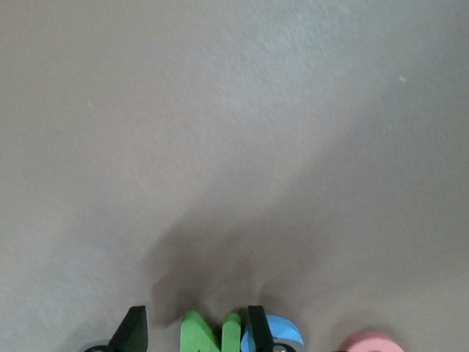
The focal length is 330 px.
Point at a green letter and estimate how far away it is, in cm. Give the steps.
Position in the image: (197, 339)
Opposite edges: (180, 344), (239, 347)
Span in pixels = √((239 - 180)² + (347 - 344)²) = 59 px
Real span ≈ 2.9 cm
Distance = focal length · real span / span in pixels = 330 · 2.9 / 59 = 16.2 cm
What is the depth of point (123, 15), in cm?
15.3
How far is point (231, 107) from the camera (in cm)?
15.5
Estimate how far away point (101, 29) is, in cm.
15.3
